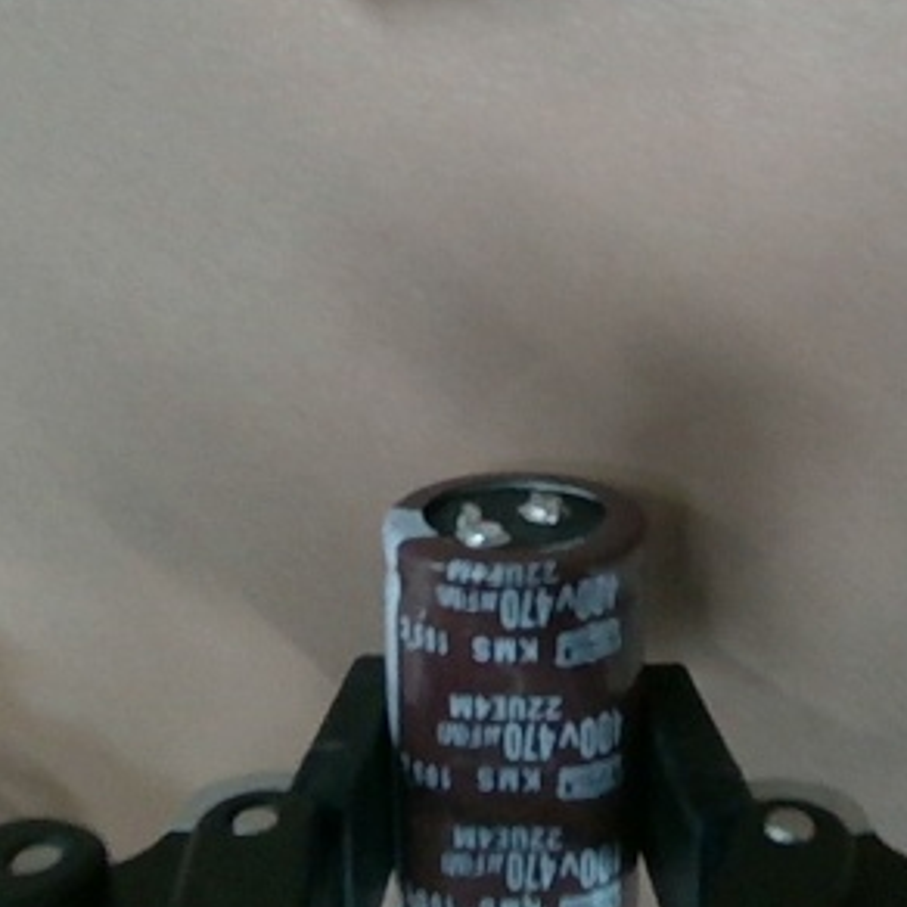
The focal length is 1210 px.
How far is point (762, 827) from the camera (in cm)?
11.6
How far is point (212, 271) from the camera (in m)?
0.166
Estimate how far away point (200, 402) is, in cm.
17.1
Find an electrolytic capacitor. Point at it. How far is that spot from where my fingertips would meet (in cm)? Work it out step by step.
Where the fingertips would meet: pixel (524, 769), depth ~ 16.4 cm
Electrolytic capacitor: pixel (507, 647), depth ~ 12.4 cm
Ahead = object depth - fingertip depth = 12.4 - 16.4 = -4.0 cm
Right of the fingertips ~ 0.1 cm
Down from the fingertips ~ -2.8 cm
Distance = sqrt(ahead**2 + right**2 + down**2) = sqrt((-4.0)**2 + 0.1**2 + (-2.8)**2) = 4.9 cm
